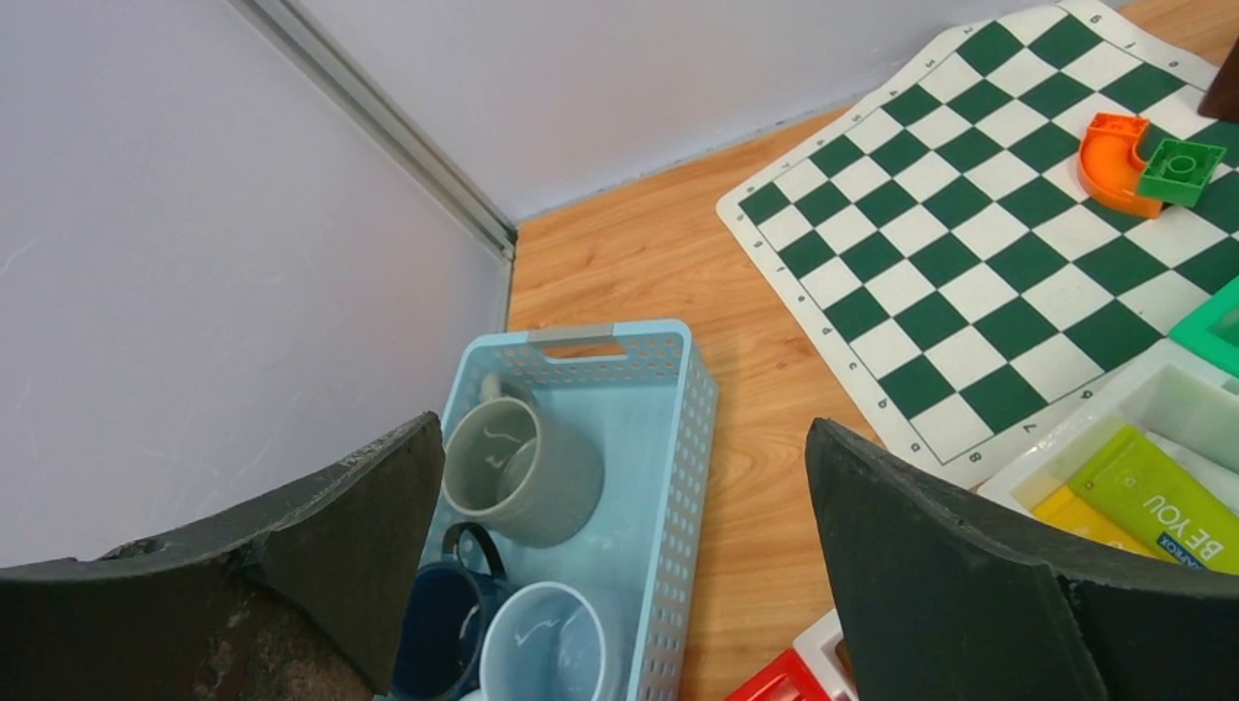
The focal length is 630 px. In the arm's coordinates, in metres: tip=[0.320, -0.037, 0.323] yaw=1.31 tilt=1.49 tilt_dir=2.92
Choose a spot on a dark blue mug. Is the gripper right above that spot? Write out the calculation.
Dark blue mug: pixel (458, 598)
Going straight down, the gripper lands at: (857, 638)
Error right in the image ≈ -0.265 m
Error up in the image ≈ 0.039 m
Image right, in the arm's axes = (cos(yaw), sin(yaw)) = (cos(1.31), sin(1.31)) = (0.258, 0.966)
Image up, in the arm's axes = (-sin(yaw), cos(yaw)) = (-0.966, 0.258)
Move = error right × image right + error up × image up = -0.265 × (0.258, 0.966) + 0.039 × (-0.966, 0.258) = (-0.106, -0.246) m
Goal = tip + move = (0.320, -0.037) + (-0.106, -0.246) = (0.214, -0.283) m
Length of the move = √((-0.106)² + (-0.246)²) = 0.268 m
Lined up (within 0.02 m)? 0.268 ≥ 0.02, so no
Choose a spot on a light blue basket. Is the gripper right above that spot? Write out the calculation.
Light blue basket: pixel (639, 397)
Going straight down, the gripper lands at: (857, 638)
Error right in the image ≈ -0.138 m
Error up in the image ≈ 0.195 m
Image right, in the arm's axes = (cos(yaw), sin(yaw)) = (cos(1.31), sin(1.31)) = (0.258, 0.966)
Image up, in the arm's axes = (-sin(yaw), cos(yaw)) = (-0.966, 0.258)
Move = error right × image right + error up × image up = -0.138 × (0.258, 0.966) + 0.195 × (-0.966, 0.258) = (-0.224, -0.083) m
Goal = tip + move = (0.320, -0.037) + (-0.224, -0.083) = (0.096, -0.120) m
Length of the move = √((-0.224)² + (-0.083)²) = 0.239 m
Lined up (within 0.02 m)? 0.239 ≥ 0.02, so no
